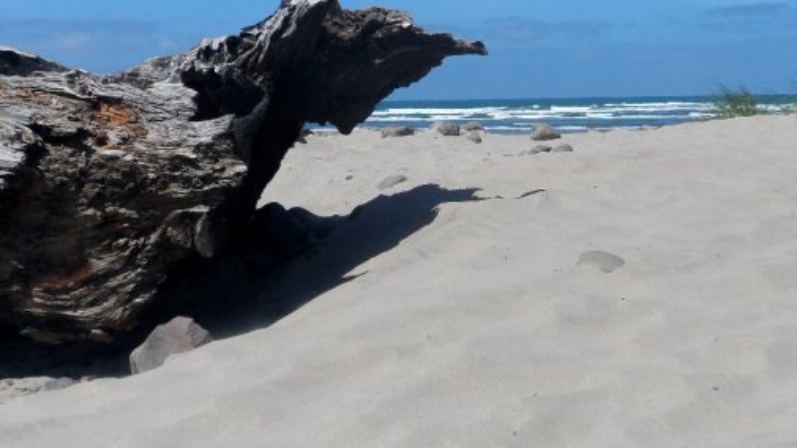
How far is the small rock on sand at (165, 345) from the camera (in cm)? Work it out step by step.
Edges: (128, 369), (207, 330)
Physical size ≈ 35.8 cm
Apparent size = √((207 - 128)² + (369 - 330)²) = 88 px
Focal length ≈ 1160 px
Depth = focal length × physical size / apparent size = 1160 × 35.8 / 88 = 471.9 cm
